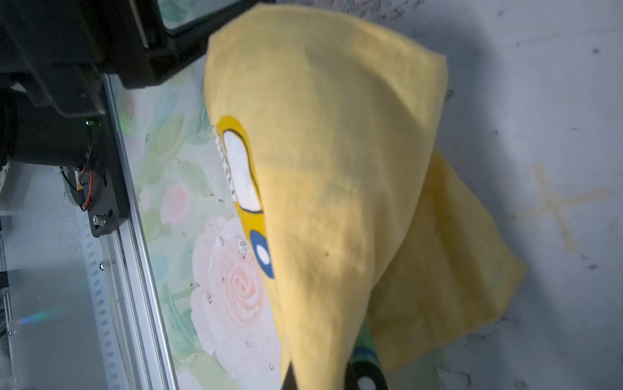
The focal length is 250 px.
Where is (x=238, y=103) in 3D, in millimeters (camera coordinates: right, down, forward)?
(-23, -27, 80)

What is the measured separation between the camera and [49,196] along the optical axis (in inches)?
14.57

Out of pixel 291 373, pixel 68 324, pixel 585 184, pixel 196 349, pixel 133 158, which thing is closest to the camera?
pixel 291 373

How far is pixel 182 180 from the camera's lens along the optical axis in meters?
0.21

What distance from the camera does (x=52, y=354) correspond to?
14.69 inches

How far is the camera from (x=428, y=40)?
121 mm

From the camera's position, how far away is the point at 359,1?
0.14m

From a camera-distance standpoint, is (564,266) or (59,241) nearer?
(564,266)

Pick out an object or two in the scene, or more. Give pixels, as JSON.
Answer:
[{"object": "pillowcase", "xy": [338, 146]}]

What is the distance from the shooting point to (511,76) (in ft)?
0.34

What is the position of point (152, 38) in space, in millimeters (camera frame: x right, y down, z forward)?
(-67, -61, 107)

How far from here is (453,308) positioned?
0.11 meters

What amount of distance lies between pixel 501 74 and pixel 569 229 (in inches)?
2.51

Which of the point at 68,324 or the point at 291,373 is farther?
the point at 68,324

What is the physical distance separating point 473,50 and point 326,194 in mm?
99

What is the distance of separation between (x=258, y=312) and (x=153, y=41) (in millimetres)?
154

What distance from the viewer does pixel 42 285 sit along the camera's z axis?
0.40 metres

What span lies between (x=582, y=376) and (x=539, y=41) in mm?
121
